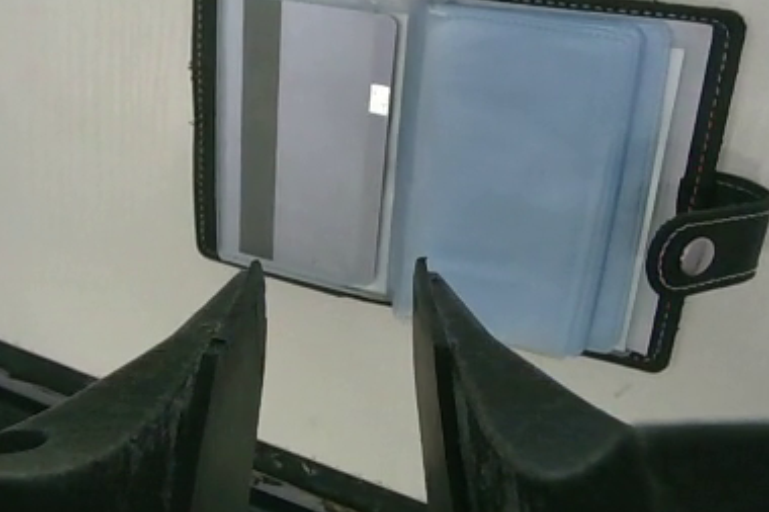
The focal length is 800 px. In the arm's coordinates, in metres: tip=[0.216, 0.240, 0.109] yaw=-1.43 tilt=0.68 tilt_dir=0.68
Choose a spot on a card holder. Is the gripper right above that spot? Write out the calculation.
Card holder: at (510, 136)
Going straight down, the gripper lands at: (465, 171)
Offset right in the image ≈ 0.013 m
Offset up in the image ≈ 0.011 m
Image right, in the arm's axes = (cos(yaw), sin(yaw)) = (cos(-1.43), sin(-1.43)) = (0.140, -0.990)
Image up, in the arm's axes = (-sin(yaw), cos(yaw)) = (0.990, 0.140)
Move = offset right × image right + offset up × image up = 0.013 × (0.140, -0.990) + 0.011 × (0.990, 0.140) = (0.013, -0.011) m
Target = tip + move = (0.216, 0.240) + (0.013, -0.011) = (0.229, 0.229) m
Length of the move = √(0.013² + (-0.011)²) = 0.017 m
Lined up (within 0.02 m)? 0.017 < 0.02, so yes
